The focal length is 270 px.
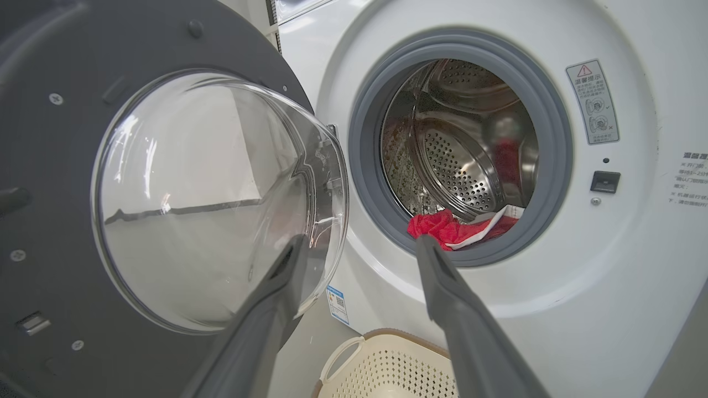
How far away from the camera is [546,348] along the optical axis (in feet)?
1.197

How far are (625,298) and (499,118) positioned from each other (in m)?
0.490

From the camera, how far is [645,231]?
0.250m

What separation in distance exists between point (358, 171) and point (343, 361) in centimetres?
36.4

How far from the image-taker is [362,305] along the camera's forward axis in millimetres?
644

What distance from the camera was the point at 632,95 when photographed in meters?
0.233

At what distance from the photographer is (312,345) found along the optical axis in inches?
28.66

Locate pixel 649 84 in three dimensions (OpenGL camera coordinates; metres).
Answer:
(0.255, 0.116, -0.215)

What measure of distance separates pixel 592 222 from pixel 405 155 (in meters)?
0.540

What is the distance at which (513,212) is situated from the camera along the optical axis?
0.430m

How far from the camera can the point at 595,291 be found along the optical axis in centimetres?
29.9

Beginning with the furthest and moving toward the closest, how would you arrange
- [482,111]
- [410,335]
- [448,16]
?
[482,111], [410,335], [448,16]

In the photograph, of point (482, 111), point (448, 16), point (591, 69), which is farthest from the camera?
point (482, 111)

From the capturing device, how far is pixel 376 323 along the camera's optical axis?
63.0cm

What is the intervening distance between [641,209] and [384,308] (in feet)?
1.460

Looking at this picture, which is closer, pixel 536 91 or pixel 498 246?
pixel 536 91

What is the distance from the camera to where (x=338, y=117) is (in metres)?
0.499

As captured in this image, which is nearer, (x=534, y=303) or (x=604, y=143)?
(x=604, y=143)

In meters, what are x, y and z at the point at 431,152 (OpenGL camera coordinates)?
(0.235, 0.201, -0.805)

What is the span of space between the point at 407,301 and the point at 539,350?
22.0 cm

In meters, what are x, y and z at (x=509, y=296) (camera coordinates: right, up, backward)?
(0.232, -0.113, -0.393)

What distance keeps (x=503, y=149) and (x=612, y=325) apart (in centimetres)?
46.8

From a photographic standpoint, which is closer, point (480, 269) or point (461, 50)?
point (461, 50)
